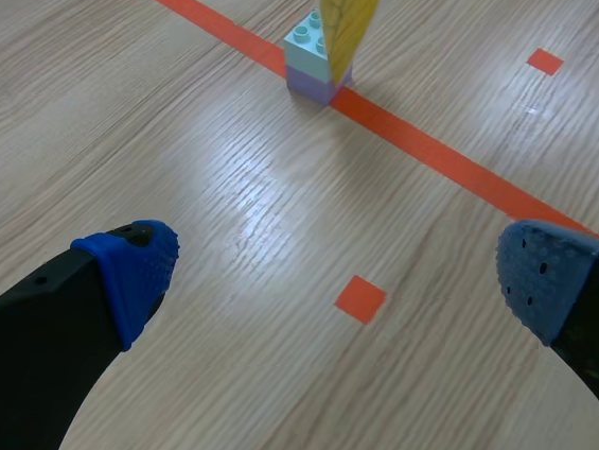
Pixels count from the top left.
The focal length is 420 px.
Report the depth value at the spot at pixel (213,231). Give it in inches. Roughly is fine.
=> 9
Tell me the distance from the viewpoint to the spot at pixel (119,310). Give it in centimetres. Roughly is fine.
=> 9
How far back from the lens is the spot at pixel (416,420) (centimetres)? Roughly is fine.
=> 19
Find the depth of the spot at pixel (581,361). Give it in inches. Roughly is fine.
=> 3
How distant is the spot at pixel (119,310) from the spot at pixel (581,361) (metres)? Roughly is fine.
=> 0.10
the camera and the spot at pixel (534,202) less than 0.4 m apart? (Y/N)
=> Y
